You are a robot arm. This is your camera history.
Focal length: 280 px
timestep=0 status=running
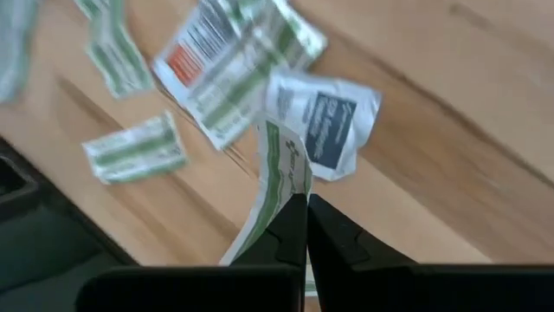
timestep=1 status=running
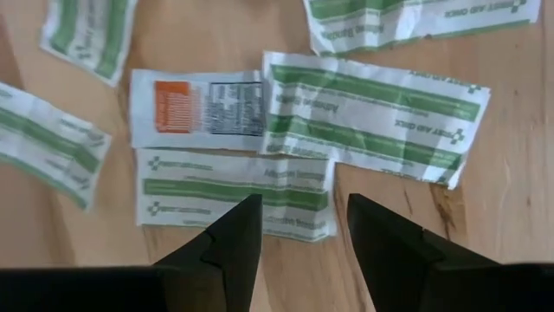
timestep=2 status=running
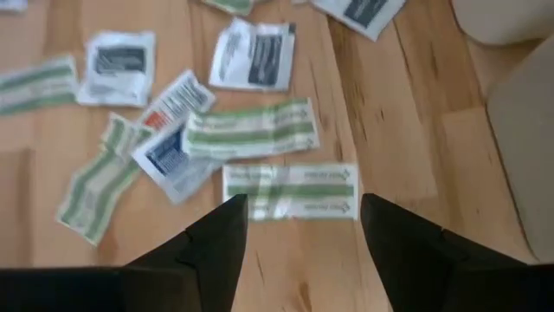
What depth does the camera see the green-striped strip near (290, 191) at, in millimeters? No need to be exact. Around 174 mm.
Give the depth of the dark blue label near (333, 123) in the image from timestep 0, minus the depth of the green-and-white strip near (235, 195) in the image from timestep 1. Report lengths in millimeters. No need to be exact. 21 mm.
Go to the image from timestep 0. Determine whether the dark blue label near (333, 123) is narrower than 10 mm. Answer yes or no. No.
